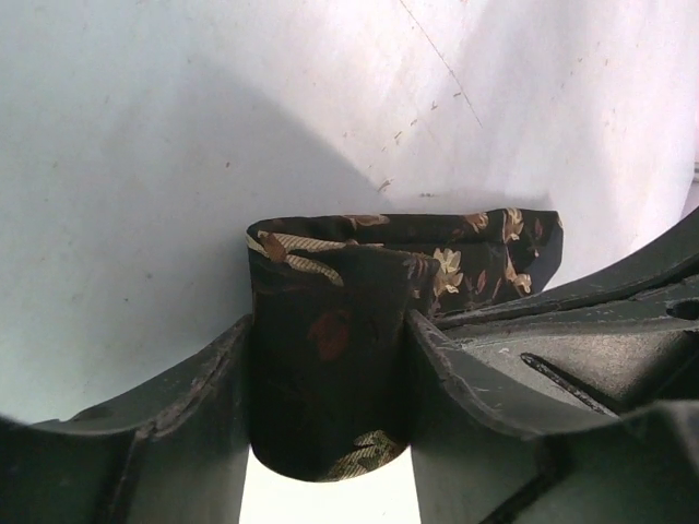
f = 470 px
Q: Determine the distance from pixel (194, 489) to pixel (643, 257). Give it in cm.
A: approximately 16.0 cm
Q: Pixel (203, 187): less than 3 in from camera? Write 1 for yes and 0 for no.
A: 0
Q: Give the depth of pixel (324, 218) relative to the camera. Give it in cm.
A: approximately 16.1 cm
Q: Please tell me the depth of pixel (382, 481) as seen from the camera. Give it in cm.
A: approximately 24.1 cm
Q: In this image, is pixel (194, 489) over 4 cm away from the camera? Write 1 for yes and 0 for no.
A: 1
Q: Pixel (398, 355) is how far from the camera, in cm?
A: approximately 12.4 cm
